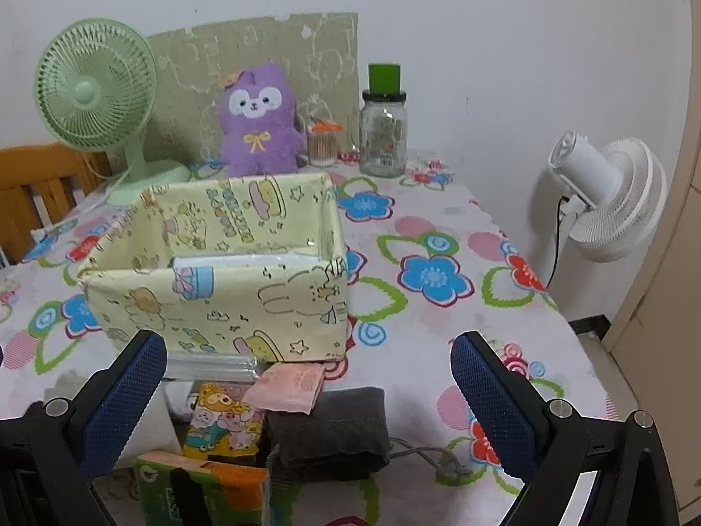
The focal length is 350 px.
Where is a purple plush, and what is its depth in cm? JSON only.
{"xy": [257, 120], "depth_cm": 53.5}
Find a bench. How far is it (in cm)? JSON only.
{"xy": [451, 245], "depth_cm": 38.2}
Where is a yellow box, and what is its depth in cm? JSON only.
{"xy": [220, 277], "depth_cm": 20.6}
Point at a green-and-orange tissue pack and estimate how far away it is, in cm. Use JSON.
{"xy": [211, 502], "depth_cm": 13.1}
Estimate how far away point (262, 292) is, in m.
0.21
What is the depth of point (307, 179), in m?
0.33
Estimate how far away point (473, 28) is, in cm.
53.2
